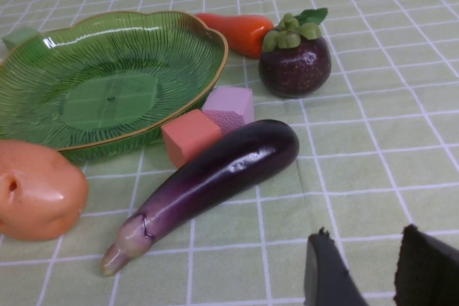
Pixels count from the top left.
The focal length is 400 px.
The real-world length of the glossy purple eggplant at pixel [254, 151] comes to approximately 146 millimeters.
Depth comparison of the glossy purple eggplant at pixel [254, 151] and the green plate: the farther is the green plate.
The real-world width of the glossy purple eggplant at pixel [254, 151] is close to 34 millimeters.
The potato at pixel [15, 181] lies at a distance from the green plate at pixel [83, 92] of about 202 millimeters.
